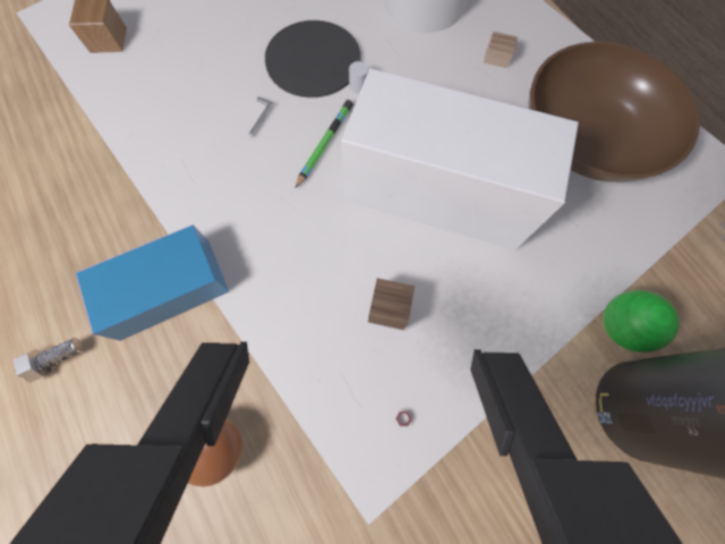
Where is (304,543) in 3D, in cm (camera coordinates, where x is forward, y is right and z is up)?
(24.3, -3.6, -17.0)

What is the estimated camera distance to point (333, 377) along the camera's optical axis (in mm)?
274

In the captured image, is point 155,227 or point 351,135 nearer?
point 351,135

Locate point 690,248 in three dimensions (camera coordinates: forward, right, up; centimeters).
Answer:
(30.8, 26.0, 1.8)

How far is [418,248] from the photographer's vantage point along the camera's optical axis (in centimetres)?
30.5

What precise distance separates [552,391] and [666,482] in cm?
8.8

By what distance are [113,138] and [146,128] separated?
28mm

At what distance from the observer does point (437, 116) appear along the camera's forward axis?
24.9 cm

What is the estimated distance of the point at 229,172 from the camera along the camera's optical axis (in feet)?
1.06

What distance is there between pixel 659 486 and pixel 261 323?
11.42 inches

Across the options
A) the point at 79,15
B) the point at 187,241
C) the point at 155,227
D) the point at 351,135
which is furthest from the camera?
the point at 79,15

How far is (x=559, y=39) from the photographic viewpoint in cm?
37.5

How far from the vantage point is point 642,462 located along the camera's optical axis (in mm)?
260

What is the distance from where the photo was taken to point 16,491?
0.821 ft

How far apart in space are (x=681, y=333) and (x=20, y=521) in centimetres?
46.6

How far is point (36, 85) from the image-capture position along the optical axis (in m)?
0.35
